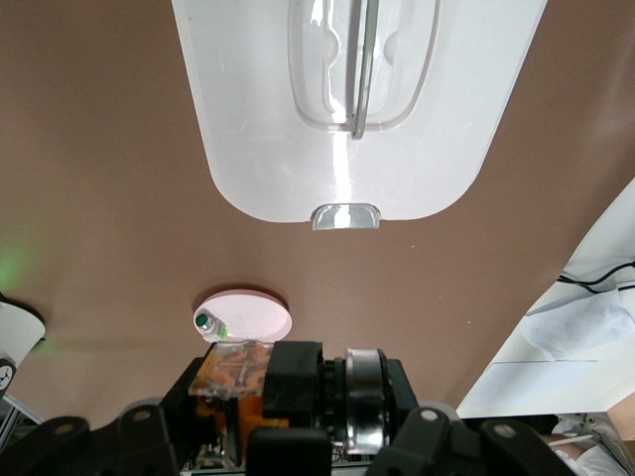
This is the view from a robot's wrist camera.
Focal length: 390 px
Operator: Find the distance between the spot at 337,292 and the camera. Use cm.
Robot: roughly 70.9 centimetres
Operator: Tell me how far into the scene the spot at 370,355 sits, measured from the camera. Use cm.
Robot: roughly 13.6 centimetres
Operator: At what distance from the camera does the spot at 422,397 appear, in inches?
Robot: roughly 43.6 inches
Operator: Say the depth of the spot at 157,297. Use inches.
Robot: roughly 27.0 inches
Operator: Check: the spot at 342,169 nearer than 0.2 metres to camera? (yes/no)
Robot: no
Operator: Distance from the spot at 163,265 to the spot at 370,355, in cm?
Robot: roughly 56.1 centimetres
